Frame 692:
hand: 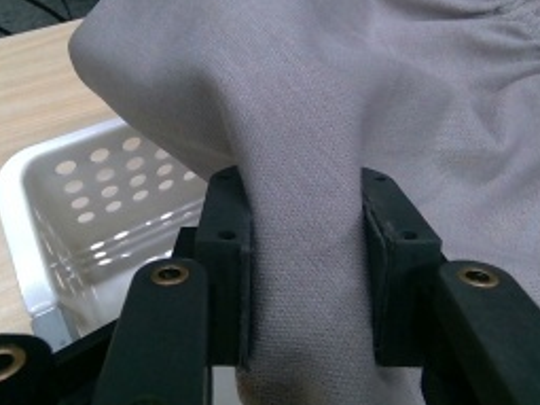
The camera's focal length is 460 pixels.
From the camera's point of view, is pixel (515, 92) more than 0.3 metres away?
no
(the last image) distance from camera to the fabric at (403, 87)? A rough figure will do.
0.15 metres
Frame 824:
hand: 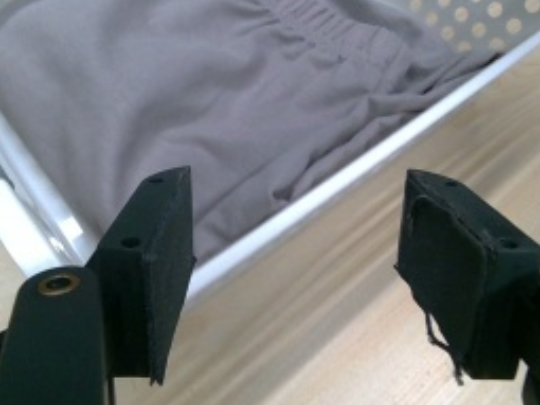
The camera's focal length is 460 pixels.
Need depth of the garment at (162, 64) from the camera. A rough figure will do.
0.23 metres
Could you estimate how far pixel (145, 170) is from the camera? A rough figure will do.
0.21 metres
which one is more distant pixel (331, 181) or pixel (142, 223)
pixel (331, 181)
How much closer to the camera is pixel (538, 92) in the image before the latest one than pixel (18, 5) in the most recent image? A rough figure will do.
0.08 metres
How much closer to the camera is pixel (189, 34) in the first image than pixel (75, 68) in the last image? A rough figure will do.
0.12 metres
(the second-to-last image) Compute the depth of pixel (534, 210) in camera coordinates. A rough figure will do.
0.15 metres
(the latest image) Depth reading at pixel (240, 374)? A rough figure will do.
0.21 metres
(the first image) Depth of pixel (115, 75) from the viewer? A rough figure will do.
0.11 metres
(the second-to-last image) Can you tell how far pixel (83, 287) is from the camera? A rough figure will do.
0.23 metres
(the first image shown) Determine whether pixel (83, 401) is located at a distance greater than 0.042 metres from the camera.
yes
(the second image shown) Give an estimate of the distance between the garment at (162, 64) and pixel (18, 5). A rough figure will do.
0.09 metres
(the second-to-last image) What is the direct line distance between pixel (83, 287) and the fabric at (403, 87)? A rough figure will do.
0.18 metres
